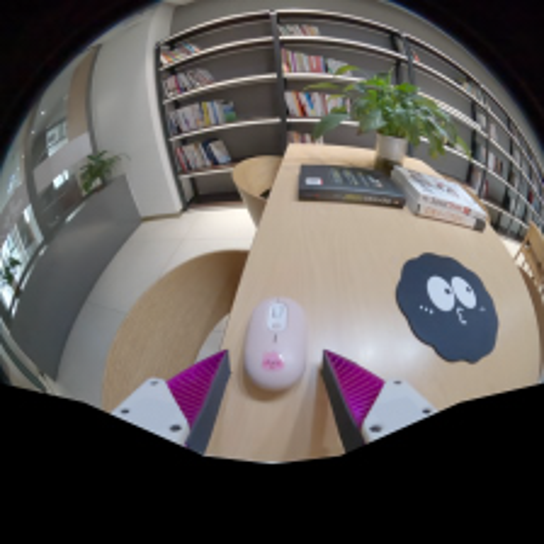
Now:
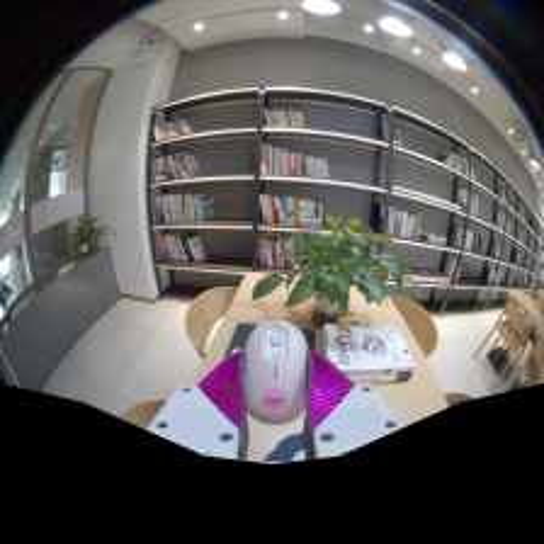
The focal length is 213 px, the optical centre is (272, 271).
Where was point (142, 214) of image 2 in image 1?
[157, 130]
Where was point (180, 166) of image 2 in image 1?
[194, 78]
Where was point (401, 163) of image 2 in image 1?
[421, 78]
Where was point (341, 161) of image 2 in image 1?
[362, 67]
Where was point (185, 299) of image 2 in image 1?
[213, 205]
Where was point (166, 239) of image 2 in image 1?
[185, 149]
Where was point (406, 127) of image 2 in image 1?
[420, 52]
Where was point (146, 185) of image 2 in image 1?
[159, 103]
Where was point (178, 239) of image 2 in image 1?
[199, 146]
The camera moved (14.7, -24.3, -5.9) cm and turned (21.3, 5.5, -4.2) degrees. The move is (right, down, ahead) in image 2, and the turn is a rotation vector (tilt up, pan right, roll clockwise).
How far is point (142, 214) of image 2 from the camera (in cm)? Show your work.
In image 1: (157, 130)
Lens distortion: too large to triangulate
Depth by eye ~ 175.5 cm
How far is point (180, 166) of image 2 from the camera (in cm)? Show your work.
In image 1: (194, 78)
Lens distortion: too large to triangulate
Depth by eye ~ 170.7 cm
